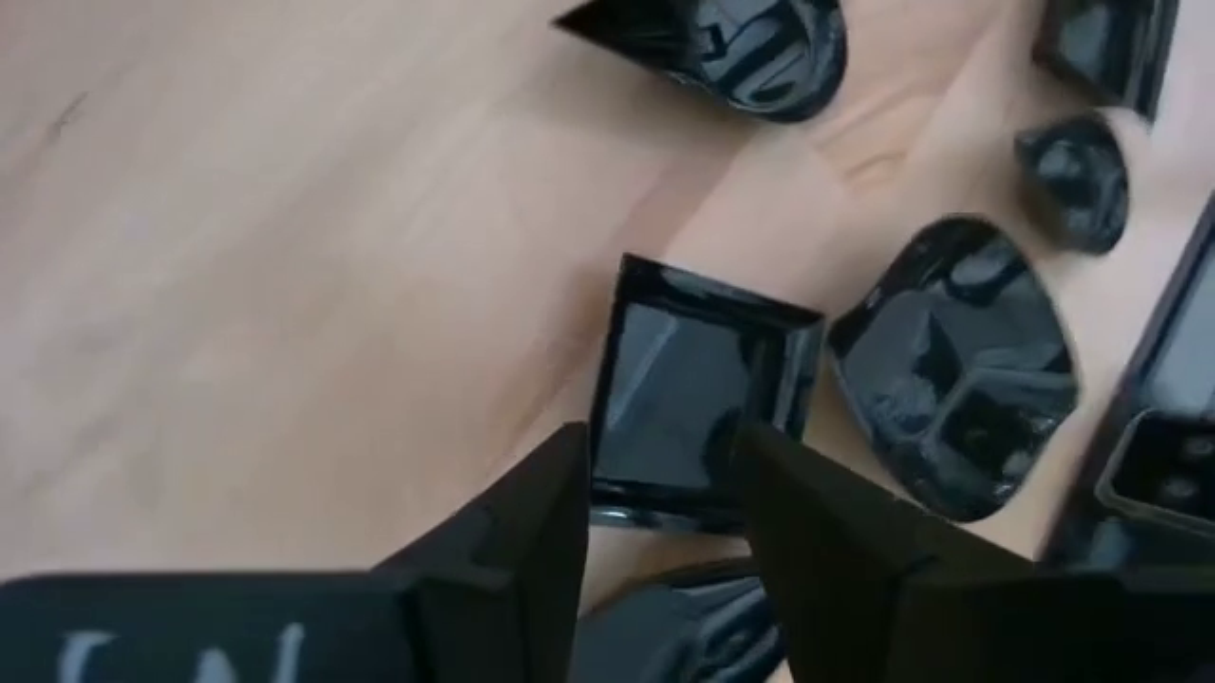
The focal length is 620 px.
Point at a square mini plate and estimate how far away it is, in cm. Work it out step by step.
Location: (710, 350)
Edge pixels: (676, 530), (724, 286)
Apparent size = √((724 − 676)² + (530 − 286)²) = 249 px
True size ≈ 6.4 cm
Depth = focal length × true size ÷ apparent size = 620 × 6.4 ÷ 249 = 15.9 cm
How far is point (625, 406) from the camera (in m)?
0.151
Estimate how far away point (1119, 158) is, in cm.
23.0
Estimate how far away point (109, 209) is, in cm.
11.4
